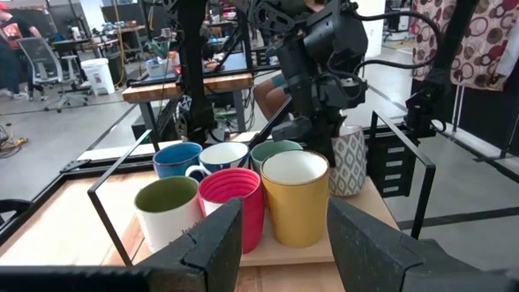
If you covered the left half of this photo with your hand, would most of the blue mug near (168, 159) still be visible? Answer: no
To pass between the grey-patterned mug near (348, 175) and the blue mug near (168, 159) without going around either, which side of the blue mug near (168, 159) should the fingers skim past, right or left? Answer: right
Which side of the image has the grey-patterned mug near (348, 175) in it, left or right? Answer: right
